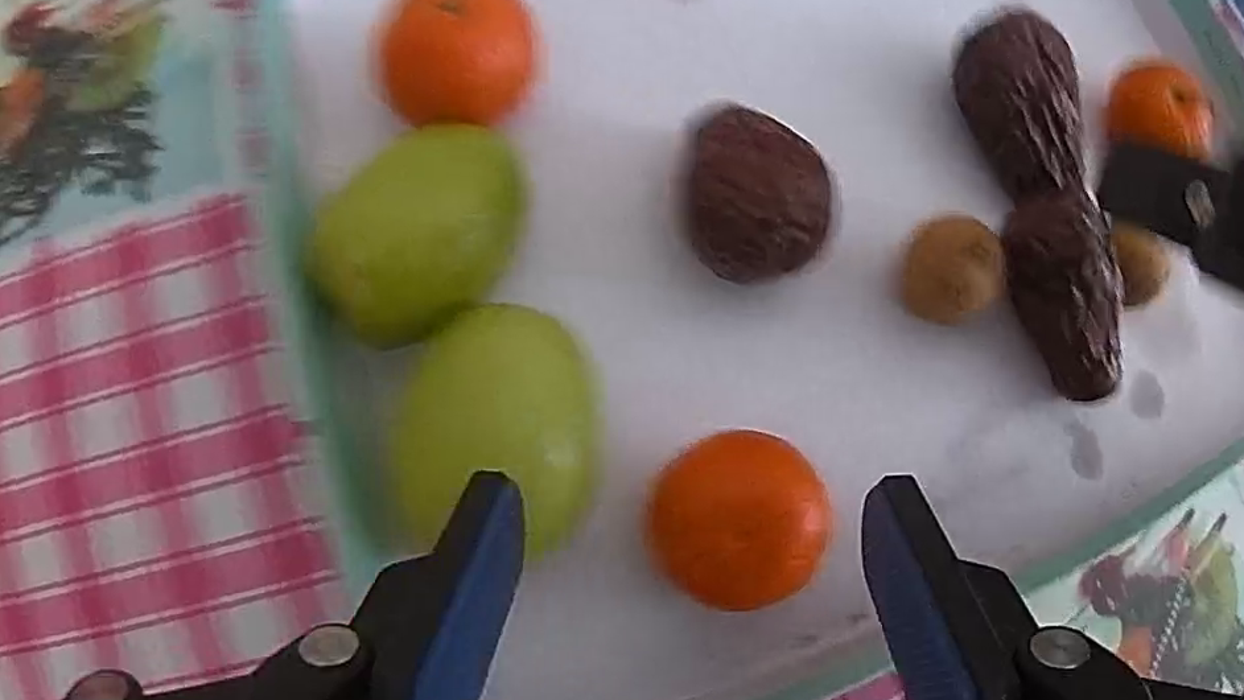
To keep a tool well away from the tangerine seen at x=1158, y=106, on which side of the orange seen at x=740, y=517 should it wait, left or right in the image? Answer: left
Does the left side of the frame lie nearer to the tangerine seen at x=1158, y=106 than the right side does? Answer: no
